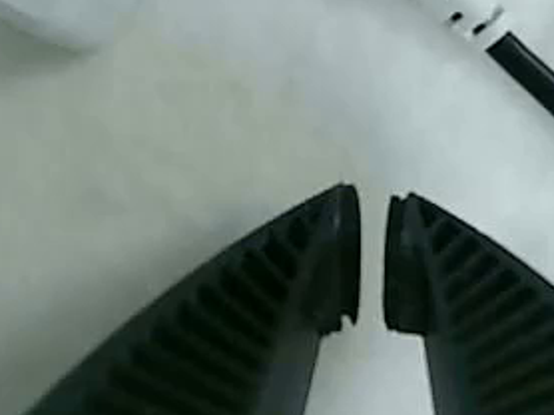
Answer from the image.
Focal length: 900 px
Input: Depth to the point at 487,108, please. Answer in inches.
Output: Approximately 5.3 inches.
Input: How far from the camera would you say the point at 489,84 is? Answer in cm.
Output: Approximately 13.5 centimeters.
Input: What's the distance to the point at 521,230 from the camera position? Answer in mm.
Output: Approximately 136 millimeters.
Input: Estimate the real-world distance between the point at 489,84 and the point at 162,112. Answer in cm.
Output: Approximately 5.0 centimeters.
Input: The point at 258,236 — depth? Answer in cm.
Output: Approximately 12.1 centimeters.
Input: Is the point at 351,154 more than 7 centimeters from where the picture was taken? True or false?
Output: True.
